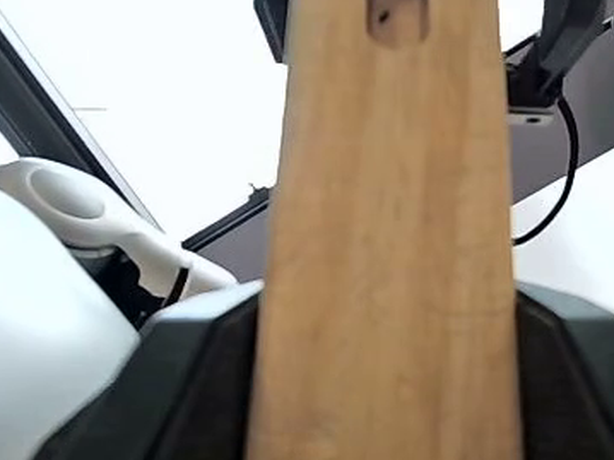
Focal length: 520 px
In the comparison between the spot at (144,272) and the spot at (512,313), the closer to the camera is the spot at (512,313).
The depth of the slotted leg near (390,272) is 81 millimetres.
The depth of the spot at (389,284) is 80 millimetres.
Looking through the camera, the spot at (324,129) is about 91 millimetres away.
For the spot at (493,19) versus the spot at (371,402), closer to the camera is the spot at (371,402).
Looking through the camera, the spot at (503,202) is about 83 millimetres away.
